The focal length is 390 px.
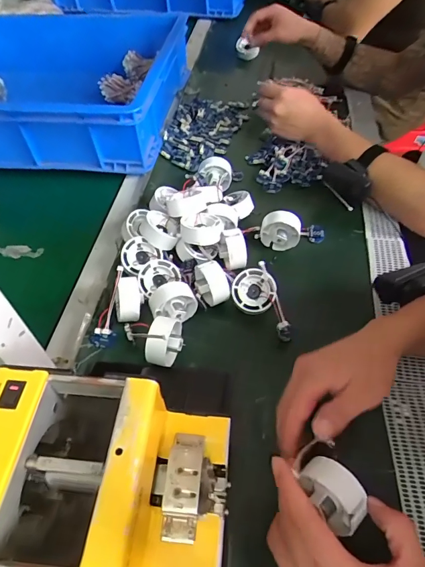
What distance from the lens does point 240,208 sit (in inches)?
22.26

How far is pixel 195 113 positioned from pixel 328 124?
27.8cm

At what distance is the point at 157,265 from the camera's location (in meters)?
0.50

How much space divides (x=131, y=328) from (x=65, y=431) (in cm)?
13.7

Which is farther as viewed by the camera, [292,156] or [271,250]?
[292,156]

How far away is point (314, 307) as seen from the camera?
0.51m

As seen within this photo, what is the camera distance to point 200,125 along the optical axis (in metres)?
0.75

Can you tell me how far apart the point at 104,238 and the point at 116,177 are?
0.455 ft

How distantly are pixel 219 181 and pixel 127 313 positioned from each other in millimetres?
272

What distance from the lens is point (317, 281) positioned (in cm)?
52.2

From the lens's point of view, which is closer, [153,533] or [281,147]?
[153,533]

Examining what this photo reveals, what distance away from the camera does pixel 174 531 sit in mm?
281

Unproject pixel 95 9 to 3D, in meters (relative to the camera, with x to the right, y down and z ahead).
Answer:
(-0.369, -0.867, 1.224)

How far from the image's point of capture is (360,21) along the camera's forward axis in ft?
3.24

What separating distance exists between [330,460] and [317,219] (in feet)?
1.29

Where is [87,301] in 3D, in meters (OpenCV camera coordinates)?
(-0.162, 0.023, 0.502)

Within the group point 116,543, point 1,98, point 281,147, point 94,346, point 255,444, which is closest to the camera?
point 116,543

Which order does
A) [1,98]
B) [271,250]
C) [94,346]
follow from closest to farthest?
1. [94,346]
2. [271,250]
3. [1,98]

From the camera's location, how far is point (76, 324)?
48.0cm

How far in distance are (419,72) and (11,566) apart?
98.7 cm

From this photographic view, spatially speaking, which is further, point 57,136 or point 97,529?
point 57,136

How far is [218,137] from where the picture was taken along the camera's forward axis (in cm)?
74.3

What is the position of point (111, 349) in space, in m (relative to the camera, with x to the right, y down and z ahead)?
(-0.120, 0.079, 0.461)
